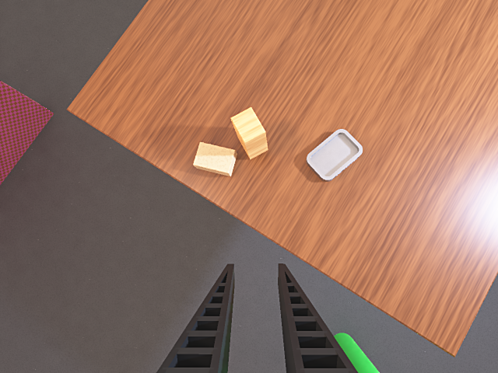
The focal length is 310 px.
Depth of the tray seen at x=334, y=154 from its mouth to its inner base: 0.8 cm
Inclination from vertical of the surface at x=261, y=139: 0 deg
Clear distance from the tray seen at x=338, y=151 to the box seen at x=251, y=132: 6.3 cm
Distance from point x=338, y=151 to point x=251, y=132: 14.9 cm
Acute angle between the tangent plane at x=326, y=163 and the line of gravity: 90 deg
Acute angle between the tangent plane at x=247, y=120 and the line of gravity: 90 deg
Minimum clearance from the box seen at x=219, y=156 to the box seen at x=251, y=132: 1.4 cm
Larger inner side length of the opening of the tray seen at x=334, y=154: 6.8 cm
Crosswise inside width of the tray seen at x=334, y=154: 4.2 cm
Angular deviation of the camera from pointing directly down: 13 deg
